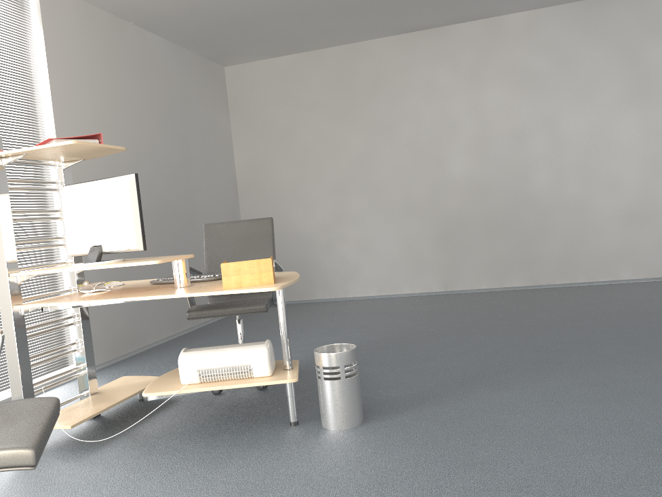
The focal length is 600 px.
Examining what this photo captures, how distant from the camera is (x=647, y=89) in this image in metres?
6.16

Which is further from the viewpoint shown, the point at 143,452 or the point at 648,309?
the point at 648,309

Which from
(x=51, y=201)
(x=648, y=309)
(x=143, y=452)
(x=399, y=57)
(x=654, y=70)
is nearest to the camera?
(x=143, y=452)

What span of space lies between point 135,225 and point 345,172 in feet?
14.6

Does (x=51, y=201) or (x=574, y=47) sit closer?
(x=51, y=201)

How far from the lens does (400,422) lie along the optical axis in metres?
2.86

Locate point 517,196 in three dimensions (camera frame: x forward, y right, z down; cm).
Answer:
(660, 206, -57)

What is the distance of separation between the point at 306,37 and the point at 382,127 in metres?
1.30

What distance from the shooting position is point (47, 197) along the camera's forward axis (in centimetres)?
450

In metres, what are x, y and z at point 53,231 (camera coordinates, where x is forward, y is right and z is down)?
(4.54, -2.08, -0.13)

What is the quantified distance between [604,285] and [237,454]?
4.93m

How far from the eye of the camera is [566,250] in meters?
6.50

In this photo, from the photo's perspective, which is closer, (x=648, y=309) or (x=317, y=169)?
(x=648, y=309)

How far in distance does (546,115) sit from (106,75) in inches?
175

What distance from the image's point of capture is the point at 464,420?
2.80 meters

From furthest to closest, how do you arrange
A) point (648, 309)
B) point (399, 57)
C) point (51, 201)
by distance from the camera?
point (399, 57)
point (648, 309)
point (51, 201)

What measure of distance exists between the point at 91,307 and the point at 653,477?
4.05m

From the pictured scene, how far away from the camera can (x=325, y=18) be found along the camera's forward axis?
6.02m

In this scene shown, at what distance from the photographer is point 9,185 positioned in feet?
13.7

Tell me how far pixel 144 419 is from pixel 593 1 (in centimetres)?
591

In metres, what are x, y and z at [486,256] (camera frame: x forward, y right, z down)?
(6.74, 1.75, 0.10)

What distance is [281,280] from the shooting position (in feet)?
9.21

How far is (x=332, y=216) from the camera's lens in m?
7.21
